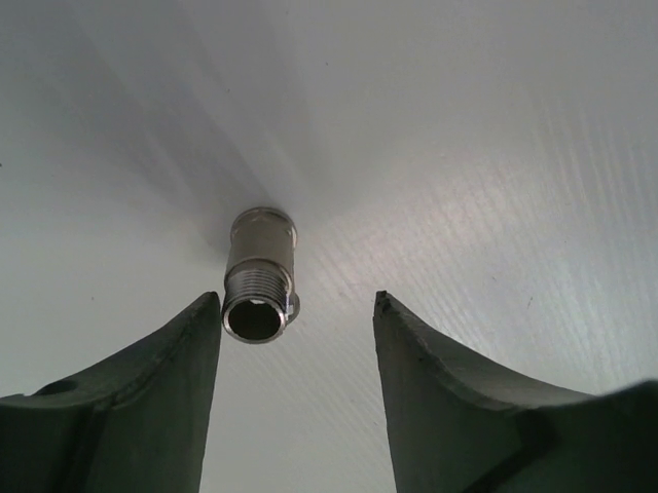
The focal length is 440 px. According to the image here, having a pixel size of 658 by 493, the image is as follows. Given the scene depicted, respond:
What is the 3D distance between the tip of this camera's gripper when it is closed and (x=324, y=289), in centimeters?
3.9

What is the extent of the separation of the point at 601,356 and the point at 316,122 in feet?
0.60

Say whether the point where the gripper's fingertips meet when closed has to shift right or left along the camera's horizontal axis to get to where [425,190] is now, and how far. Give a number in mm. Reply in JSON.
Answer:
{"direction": "right", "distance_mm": 46}

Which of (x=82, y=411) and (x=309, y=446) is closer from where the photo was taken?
(x=82, y=411)

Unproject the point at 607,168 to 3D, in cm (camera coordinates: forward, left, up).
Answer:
(17.0, -10.3, 2.9)

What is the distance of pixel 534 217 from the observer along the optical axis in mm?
178

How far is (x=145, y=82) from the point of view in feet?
0.46

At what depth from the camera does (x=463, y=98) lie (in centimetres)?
15.1

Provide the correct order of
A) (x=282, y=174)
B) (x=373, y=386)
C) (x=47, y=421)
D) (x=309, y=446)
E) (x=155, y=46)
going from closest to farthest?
(x=47, y=421), (x=155, y=46), (x=282, y=174), (x=373, y=386), (x=309, y=446)

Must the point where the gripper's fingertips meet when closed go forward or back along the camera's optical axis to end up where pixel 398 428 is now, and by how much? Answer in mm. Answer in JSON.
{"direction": "back", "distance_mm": 38}

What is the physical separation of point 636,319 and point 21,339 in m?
0.28

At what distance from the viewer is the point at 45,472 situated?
0.166 feet

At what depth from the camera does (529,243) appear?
184 millimetres

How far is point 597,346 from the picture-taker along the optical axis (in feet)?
0.72

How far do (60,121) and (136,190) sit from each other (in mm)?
33

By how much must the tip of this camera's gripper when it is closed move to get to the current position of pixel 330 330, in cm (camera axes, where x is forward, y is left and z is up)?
(5.1, -1.1, -1.9)

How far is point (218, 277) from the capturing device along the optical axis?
0.18 m

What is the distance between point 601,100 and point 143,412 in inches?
6.64

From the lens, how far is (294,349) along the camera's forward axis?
204 mm

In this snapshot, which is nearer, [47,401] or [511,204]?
[47,401]

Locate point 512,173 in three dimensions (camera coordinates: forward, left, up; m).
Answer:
(0.167, -0.067, 0.027)

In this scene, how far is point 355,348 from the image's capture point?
20.7 centimetres

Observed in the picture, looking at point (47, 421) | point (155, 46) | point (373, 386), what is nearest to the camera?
point (47, 421)

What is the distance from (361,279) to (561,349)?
0.11 meters

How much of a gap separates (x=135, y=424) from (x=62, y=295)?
135 mm

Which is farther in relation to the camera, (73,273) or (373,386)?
(373,386)

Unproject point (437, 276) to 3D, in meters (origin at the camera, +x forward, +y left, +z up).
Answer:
(0.189, -0.045, -0.013)
